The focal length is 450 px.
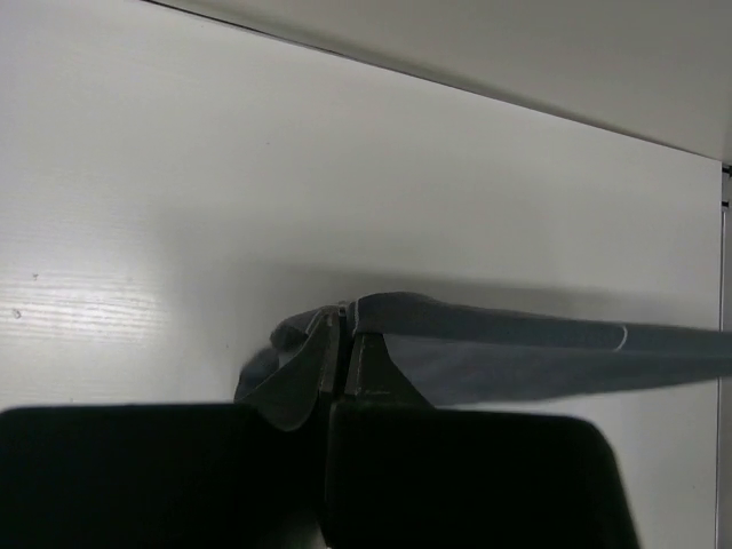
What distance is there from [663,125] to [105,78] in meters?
0.669

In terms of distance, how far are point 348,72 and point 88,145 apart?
26.2cm

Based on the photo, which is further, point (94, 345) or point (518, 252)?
point (518, 252)

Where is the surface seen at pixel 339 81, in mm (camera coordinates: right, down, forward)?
(-28, -208, 473)

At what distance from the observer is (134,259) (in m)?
0.397

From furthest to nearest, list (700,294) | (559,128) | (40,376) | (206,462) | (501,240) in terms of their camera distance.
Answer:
(700,294) > (559,128) > (501,240) > (40,376) > (206,462)

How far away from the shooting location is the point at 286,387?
8.8cm

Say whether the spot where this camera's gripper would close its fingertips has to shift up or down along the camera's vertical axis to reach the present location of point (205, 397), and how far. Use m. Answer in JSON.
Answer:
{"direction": "down", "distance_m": 0.095}

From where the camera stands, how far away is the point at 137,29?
15.74 inches

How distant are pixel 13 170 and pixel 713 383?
0.963 metres

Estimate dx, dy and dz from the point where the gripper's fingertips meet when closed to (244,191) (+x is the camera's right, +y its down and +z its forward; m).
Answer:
(-0.112, -0.101, 0.285)

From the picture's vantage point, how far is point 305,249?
45.7 cm

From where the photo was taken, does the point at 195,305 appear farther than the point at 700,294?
No

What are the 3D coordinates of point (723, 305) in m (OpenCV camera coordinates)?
(0.594, 0.045, 0.738)

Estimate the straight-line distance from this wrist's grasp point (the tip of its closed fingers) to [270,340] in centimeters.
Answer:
30.7

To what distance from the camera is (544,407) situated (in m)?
0.578

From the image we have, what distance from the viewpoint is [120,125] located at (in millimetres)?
393

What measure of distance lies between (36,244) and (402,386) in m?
0.399

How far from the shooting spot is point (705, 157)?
0.718 metres

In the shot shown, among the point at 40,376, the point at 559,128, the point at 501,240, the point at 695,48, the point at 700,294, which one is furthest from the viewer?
the point at 700,294

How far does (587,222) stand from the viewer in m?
0.614

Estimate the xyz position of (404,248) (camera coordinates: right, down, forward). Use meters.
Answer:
(0.042, -0.033, 0.500)

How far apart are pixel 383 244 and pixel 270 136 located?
16.0 cm

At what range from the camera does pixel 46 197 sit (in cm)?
37.1

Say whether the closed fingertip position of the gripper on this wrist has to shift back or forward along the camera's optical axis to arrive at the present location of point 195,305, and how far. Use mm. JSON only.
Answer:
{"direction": "forward", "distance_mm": 267}

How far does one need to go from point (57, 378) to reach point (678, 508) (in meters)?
0.850
